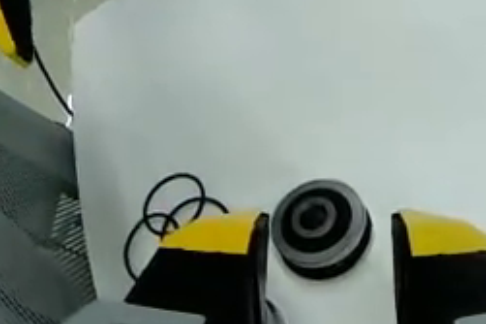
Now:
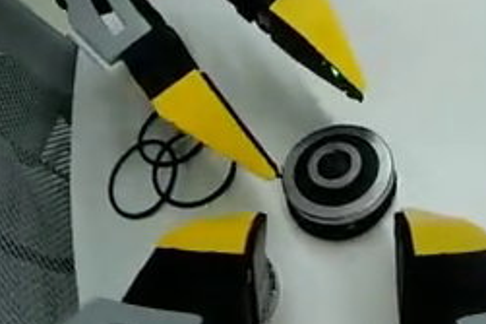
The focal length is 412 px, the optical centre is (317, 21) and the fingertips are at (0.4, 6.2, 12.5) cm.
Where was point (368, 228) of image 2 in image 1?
[350, 265]
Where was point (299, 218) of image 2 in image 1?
[289, 263]
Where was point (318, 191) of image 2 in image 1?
[302, 240]
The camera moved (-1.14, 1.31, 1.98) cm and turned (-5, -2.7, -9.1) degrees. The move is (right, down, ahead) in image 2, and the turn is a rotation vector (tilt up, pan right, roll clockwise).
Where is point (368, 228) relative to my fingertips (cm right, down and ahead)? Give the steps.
In image 1: (350, 265)
Lens distortion: too large to triangulate
Depth by eye ≈ 13.3 cm
Right of the camera ≈ 1.8 cm
Down from the camera ≈ 7.3 cm
Offset = (right, down, depth) − fingertips = (1.8, 7.3, 13.3) − (0.4, 6.2, 12.5) = (1.4, 1.1, 0.8) cm
Between the fingers? maybe
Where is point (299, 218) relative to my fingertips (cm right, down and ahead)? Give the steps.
In image 1: (289, 263)
Lens distortion: too large to triangulate
Depth by eye ≈ 13.8 cm
Right of the camera ≈ -0.7 cm
Down from the camera ≈ 7.1 cm
Offset = (right, down, depth) − fingertips = (-0.7, 7.1, 13.8) − (0.4, 6.2, 12.5) = (-1.1, 0.9, 1.3) cm
Between the fingers? maybe
